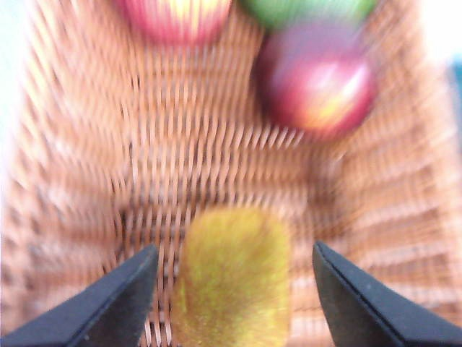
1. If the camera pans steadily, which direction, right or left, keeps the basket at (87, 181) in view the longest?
left
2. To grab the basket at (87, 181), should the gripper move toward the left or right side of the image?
left
